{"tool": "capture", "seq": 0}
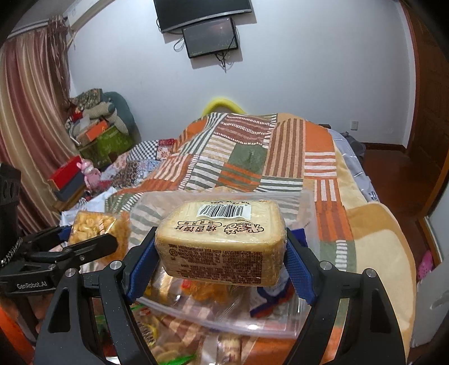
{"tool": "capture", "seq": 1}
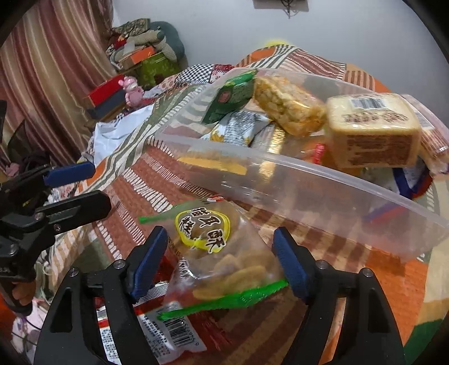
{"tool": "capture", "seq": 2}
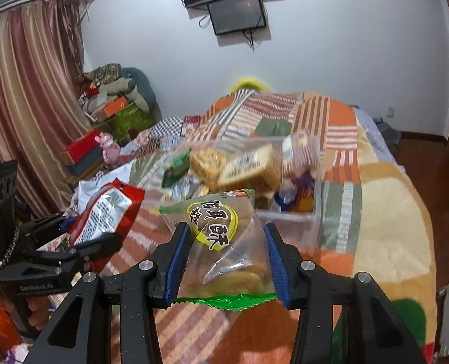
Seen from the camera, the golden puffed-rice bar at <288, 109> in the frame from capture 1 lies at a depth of 5.1 inches.
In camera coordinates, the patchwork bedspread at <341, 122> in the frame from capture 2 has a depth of 20.7 inches.
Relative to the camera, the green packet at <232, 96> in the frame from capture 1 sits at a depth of 5.4 inches.
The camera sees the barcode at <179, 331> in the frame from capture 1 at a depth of 3.1 inches.
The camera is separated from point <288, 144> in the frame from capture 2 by 9.3 inches.
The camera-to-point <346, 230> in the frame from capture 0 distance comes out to 7.9 inches.
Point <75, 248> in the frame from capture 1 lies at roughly 6.0 inches from the camera.
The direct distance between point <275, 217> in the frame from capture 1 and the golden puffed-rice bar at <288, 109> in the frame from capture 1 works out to 3.7 inches.
